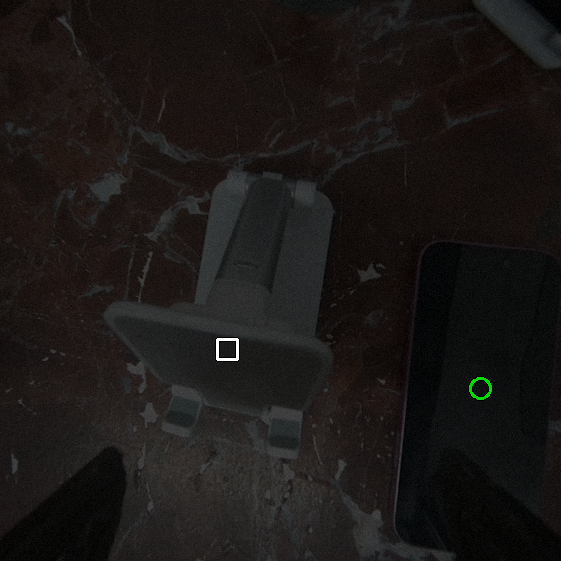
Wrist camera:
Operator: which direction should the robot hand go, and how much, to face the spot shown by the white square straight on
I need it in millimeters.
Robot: Move the gripper 13 mm left and 30 mm up.
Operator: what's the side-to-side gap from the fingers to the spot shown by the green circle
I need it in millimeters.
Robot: 106 mm right, more or less.
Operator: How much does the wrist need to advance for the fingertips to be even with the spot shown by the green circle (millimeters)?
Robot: Around 58 mm to go.
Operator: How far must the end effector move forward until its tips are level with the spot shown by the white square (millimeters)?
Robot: Something like 12 mm.
